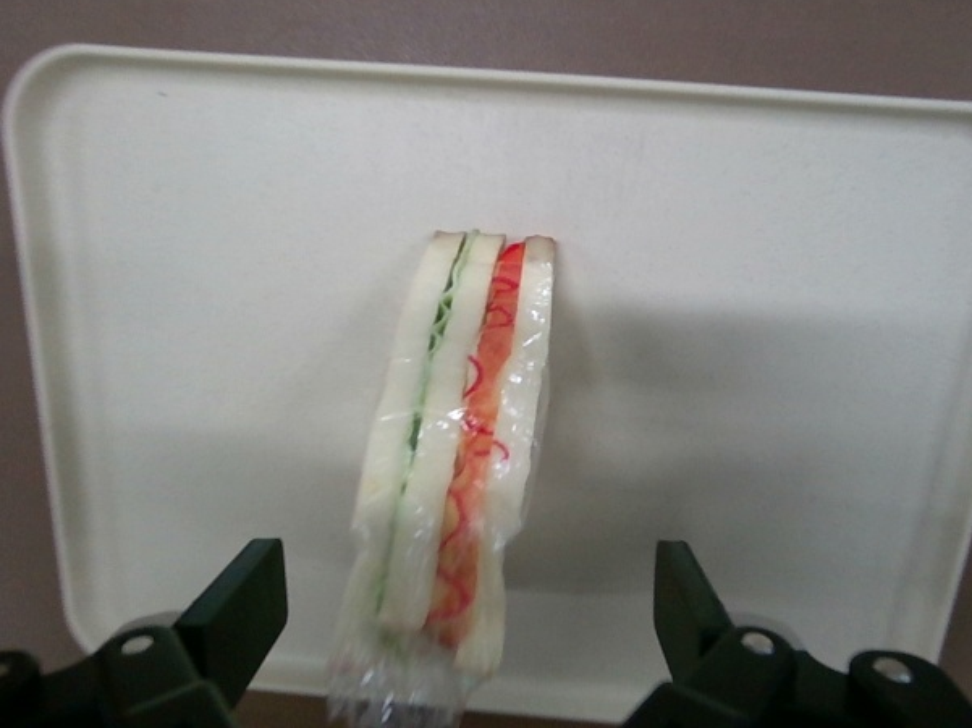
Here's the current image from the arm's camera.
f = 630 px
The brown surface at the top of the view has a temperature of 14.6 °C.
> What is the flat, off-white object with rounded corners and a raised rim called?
Tray
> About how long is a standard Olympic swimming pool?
A standard Olympic swimming pool is 50 metres long.
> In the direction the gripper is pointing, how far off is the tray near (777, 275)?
about 8cm
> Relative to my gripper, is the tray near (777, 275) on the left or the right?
right
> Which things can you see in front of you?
A wrapped sandwich, a white tray and two black gripper fingers
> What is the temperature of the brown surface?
14.6 °C
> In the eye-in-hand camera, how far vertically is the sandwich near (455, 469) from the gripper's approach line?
2cm up
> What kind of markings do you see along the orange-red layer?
Curved red squiggles
